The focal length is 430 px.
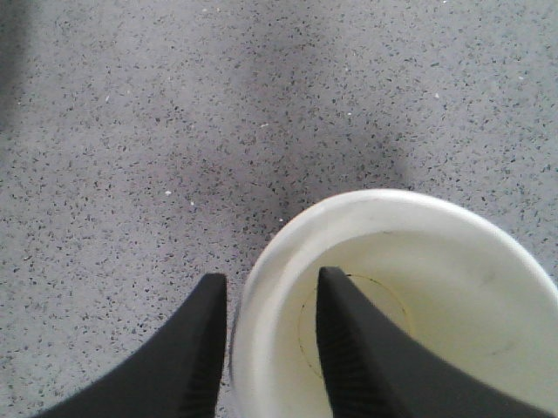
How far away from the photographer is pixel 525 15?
27.9 centimetres

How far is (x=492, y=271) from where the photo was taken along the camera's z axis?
11.9 cm

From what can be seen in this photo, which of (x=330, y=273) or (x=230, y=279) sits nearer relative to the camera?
(x=330, y=273)

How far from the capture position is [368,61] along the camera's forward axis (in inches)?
11.01

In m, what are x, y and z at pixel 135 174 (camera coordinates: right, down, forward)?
(-0.084, -0.011, 0.274)

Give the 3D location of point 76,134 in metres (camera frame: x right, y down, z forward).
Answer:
(-0.126, -0.038, 0.286)

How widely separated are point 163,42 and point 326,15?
113 mm

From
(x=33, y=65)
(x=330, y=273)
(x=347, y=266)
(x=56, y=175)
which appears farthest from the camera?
(x=33, y=65)

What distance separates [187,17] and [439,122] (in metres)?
0.18

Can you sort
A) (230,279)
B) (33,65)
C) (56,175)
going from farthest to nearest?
(33,65) > (56,175) > (230,279)

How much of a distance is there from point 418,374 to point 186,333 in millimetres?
43

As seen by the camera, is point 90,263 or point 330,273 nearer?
point 330,273

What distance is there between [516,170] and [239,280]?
0.565 ft

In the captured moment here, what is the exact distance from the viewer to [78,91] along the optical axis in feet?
0.97

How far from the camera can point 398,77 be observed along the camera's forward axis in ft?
0.90

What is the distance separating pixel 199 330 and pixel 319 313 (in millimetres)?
41

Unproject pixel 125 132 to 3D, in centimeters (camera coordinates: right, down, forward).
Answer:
(-9.2, -3.9, 28.3)

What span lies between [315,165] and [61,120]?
0.17m

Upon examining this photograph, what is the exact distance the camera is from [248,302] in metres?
0.12

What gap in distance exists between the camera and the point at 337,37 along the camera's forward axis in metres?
0.29

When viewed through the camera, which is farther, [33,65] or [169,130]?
[33,65]

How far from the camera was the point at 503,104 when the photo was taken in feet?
0.86

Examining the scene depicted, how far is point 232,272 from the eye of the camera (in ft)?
0.82
